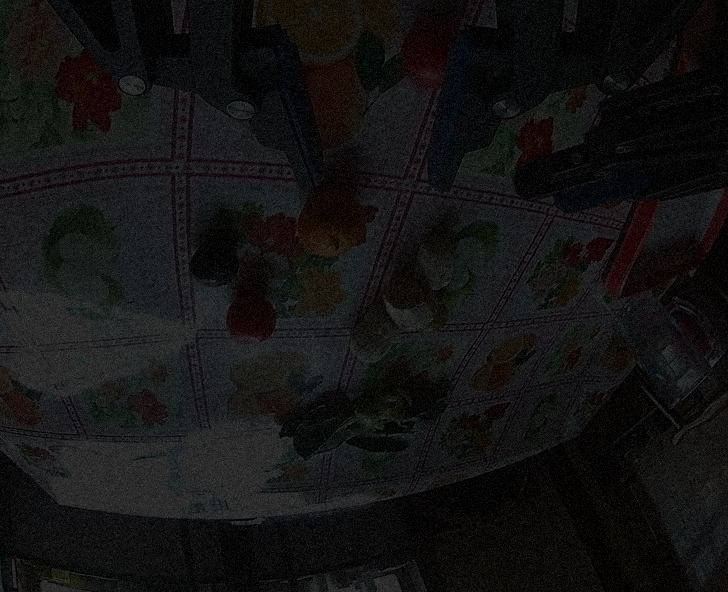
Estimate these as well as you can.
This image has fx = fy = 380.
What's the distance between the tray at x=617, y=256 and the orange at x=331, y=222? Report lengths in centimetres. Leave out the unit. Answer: 29.1
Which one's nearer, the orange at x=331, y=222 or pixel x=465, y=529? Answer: orange at x=331, y=222
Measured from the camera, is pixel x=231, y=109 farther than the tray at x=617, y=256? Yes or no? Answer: No.
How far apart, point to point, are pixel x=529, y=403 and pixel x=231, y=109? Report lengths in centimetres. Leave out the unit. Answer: 50.0
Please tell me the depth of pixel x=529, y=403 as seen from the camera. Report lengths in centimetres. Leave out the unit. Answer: 46.1
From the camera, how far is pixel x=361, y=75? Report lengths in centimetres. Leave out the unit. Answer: 15.4
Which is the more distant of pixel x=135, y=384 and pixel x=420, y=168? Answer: pixel x=135, y=384
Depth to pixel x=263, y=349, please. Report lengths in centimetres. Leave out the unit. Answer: 26.9
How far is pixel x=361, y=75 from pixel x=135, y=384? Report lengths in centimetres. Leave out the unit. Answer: 26.7
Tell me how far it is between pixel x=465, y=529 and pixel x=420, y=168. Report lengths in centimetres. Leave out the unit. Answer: 177.5
